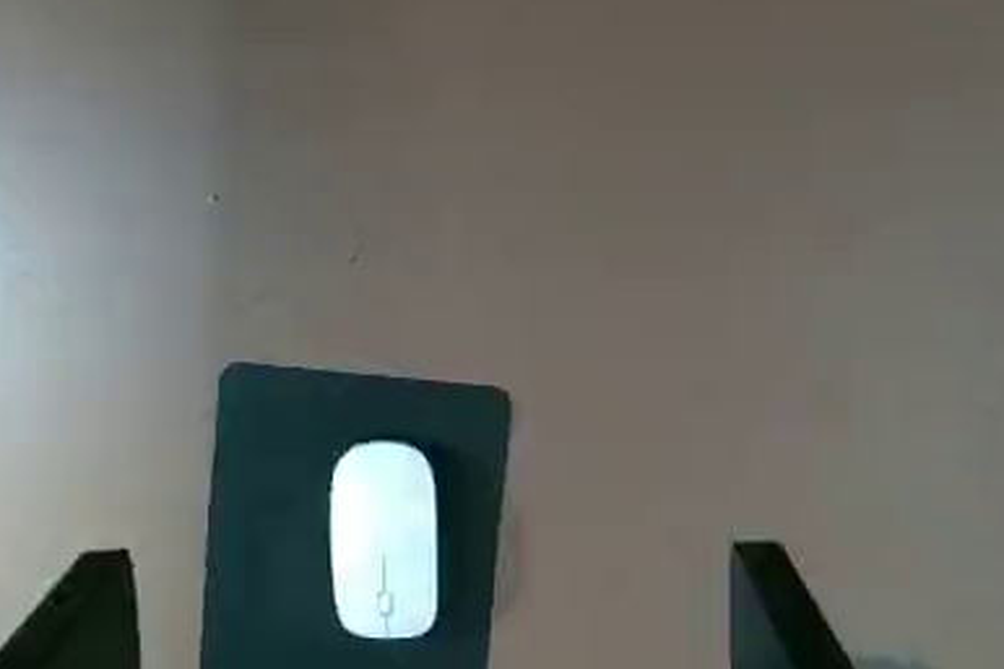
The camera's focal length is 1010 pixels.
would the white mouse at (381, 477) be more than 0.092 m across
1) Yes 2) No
2)
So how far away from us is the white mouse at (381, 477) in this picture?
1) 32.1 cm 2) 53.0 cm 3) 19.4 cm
2)
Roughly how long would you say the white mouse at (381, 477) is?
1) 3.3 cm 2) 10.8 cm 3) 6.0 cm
2)
